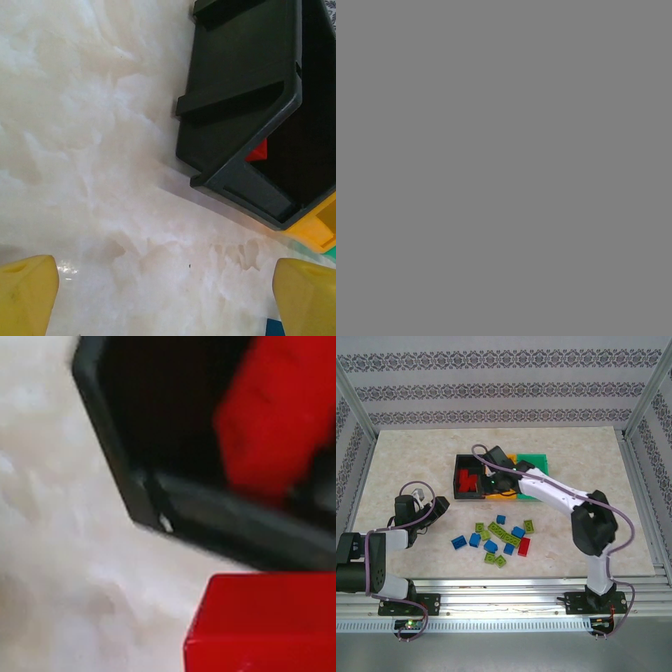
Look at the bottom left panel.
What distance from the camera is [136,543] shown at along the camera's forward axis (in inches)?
10.43

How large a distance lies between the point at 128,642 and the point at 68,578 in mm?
39

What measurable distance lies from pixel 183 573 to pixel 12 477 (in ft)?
0.314

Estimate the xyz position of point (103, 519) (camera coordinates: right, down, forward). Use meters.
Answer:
(-0.025, 0.007, 0.275)

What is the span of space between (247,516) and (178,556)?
0.225 feet

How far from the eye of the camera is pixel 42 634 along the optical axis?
285 mm

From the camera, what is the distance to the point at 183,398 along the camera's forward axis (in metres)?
0.209

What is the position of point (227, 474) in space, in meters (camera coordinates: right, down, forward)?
(0.020, -0.009, 0.217)

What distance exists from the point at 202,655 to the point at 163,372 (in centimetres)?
14.6

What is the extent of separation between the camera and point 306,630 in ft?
0.204

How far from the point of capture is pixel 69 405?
11.47 inches

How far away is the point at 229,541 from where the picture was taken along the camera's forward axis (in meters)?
0.203

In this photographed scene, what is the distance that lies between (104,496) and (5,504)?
5.2 centimetres

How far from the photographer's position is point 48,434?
296 millimetres

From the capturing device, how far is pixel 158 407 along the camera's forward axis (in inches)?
7.99

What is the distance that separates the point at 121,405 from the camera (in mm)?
192

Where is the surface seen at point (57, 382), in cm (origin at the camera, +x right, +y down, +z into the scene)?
(-4.4, -5.1, 29.7)
